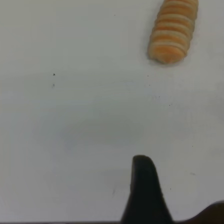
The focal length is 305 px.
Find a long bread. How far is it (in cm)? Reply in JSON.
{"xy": [173, 26], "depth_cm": 49.9}
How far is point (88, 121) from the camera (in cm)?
47.3
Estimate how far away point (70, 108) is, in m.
0.484
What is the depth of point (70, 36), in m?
0.551
